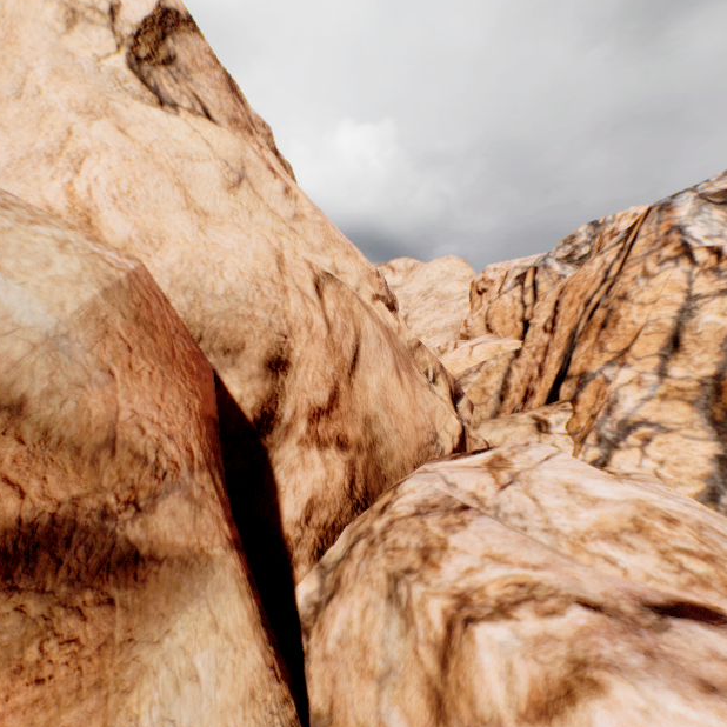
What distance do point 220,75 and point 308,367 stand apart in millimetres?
7893

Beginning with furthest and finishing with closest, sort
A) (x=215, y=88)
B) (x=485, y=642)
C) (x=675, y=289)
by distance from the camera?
(x=675, y=289) > (x=215, y=88) > (x=485, y=642)

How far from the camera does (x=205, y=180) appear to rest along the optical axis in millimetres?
6622

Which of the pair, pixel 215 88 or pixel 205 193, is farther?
pixel 215 88

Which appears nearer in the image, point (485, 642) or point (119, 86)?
point (485, 642)

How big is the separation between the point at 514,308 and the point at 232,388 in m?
29.4

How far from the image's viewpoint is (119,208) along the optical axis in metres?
4.96

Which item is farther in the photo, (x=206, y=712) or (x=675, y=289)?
(x=675, y=289)

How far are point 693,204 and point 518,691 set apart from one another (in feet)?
57.1

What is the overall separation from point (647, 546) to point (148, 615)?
4.75 metres

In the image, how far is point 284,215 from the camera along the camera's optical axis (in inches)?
314

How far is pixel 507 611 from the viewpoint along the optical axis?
2.68 m

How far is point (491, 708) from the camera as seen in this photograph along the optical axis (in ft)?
7.55

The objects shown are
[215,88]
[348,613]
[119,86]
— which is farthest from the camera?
[215,88]

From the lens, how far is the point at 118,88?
254 inches

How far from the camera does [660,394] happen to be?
10.6 meters

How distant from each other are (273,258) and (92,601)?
4.88 metres

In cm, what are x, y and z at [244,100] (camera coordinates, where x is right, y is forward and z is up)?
(-348, 1097, 765)

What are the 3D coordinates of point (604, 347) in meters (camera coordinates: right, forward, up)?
(8.36, 13.18, 0.55)

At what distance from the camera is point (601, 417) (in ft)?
37.3

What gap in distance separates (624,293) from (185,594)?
15.7m

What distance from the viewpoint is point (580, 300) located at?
1713cm

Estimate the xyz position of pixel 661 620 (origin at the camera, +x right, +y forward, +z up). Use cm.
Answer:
(193, 245, -167)
